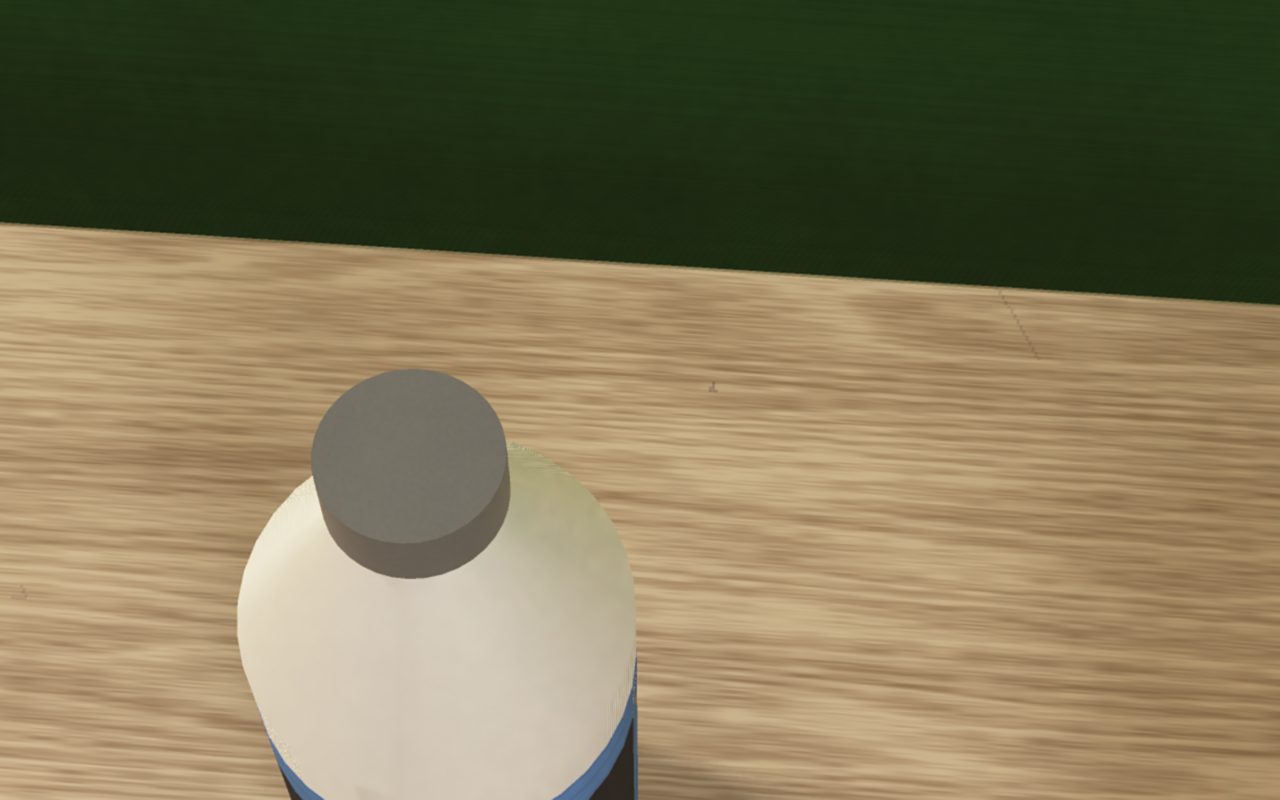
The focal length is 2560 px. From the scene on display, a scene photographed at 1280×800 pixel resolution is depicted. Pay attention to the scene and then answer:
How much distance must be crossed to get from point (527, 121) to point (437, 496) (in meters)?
0.526

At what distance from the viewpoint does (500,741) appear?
42.3cm

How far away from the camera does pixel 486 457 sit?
1.283 ft

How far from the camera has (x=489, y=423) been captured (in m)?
0.394

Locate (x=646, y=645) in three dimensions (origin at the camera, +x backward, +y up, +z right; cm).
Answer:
(-58.3, -5.6, 0.1)

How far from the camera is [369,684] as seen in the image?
1.362 feet

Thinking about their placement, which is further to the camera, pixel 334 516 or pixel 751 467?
pixel 751 467

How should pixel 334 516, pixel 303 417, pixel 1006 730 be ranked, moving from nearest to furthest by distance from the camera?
pixel 334 516 → pixel 1006 730 → pixel 303 417

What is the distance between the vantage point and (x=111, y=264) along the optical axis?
0.631m

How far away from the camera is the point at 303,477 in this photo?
0.603 metres

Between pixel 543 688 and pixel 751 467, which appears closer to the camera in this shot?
pixel 543 688

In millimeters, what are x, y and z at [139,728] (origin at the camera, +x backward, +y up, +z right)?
(-574, -74, -112)

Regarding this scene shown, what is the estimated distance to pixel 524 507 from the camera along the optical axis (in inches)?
16.42

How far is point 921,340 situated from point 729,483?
0.200ft

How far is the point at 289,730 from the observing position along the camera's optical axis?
0.430 meters

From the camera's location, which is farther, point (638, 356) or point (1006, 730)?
point (638, 356)

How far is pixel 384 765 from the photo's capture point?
423mm

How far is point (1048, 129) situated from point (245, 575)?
0.500 m

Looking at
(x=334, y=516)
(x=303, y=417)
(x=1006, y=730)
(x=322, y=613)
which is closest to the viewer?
(x=334, y=516)

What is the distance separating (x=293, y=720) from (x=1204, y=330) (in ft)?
0.931

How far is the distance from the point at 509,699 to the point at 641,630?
16.7cm

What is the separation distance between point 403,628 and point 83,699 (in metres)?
0.194

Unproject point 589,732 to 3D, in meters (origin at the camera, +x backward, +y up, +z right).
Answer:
(-0.435, -0.057, -0.009)
